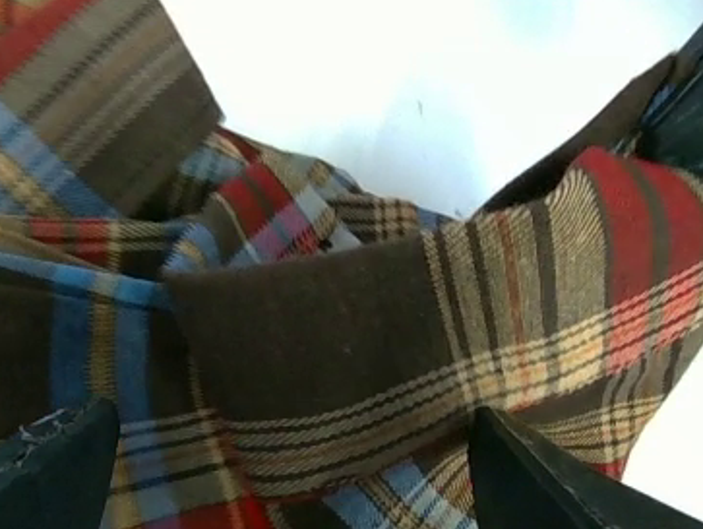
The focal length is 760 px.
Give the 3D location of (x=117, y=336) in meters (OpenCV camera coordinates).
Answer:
(-0.051, 0.016, 0.163)

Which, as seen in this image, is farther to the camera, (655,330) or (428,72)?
(428,72)

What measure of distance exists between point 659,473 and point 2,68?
252mm

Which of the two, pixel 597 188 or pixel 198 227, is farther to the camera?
pixel 198 227

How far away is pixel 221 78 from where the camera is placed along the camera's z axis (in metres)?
0.22

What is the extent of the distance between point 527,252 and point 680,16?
280 mm

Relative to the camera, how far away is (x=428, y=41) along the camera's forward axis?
268 mm

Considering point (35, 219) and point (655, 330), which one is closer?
point (655, 330)

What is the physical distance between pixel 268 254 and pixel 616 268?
80 mm

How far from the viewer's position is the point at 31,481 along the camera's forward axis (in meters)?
0.11

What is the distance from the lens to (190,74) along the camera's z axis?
0.18m

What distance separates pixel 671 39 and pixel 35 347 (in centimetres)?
30.5

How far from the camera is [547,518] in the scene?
0.10 metres

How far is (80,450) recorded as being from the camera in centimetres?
12.7

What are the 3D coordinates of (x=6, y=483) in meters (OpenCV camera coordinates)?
(-0.046, 0.029, 0.098)

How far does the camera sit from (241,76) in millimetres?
223

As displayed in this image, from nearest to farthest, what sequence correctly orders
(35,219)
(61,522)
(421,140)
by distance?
(61,522) → (35,219) → (421,140)

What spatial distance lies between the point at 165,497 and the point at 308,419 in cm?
4.1

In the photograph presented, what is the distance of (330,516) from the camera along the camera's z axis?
0.15m

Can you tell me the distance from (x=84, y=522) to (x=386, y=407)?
5.8 cm

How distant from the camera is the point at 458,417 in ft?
0.46

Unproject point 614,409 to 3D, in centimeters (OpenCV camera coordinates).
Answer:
(5.3, 2.9, 15.2)

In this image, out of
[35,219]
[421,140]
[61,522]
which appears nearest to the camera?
[61,522]
